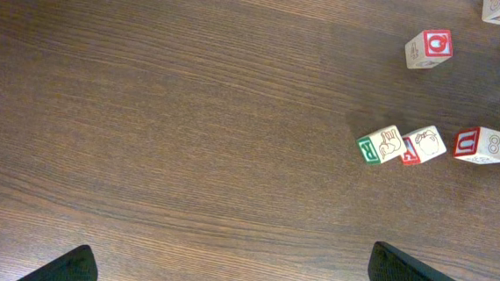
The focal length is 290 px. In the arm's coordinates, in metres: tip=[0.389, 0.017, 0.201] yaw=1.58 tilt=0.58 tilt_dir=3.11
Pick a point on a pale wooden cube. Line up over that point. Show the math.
Pale wooden cube: at (481, 143)
Where the gripper would land: (227, 215)
Error right in the image: about 0.260 m
Error up in the image: about 0.075 m
Image right, in the arm's axes = (cos(yaw), sin(yaw)) = (cos(1.58), sin(1.58)) = (-0.009, 1.000)
Image up, in the arm's axes = (-sin(yaw), cos(yaw)) = (-1.000, -0.009)
Move = error right * image right + error up * image up = 0.260 * (-0.009, 1.000) + 0.075 * (-1.000, -0.009) = (-0.077, 0.259) m
New position = tip + move = (0.389, 0.017) + (-0.077, 0.259) = (0.312, 0.276) m
Length of the move = sqrt((-0.077)^2 + 0.259^2) = 0.270 m
Lined up before moving (within 0.02 m)? 0.270 >= 0.02, so no
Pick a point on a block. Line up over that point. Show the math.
Block: at (430, 46)
Where the gripper would land: (227, 215)
Error right in the image: about 0.212 m
Error up in the image: about 0.178 m
Image right, in the arm's axes = (cos(yaw), sin(yaw)) = (cos(1.58), sin(1.58)) = (-0.009, 1.000)
Image up, in the arm's axes = (-sin(yaw), cos(yaw)) = (-1.000, -0.009)
Move = error right * image right + error up * image up = 0.212 * (-0.009, 1.000) + 0.178 * (-1.000, -0.009) = (-0.180, 0.210) m
New position = tip + move = (0.389, 0.017) + (-0.180, 0.210) = (0.209, 0.227) m
Length of the move = sqrt((-0.180)^2 + 0.210^2) = 0.277 m
Lined up before moving (within 0.02 m)? 0.277 >= 0.02, so no
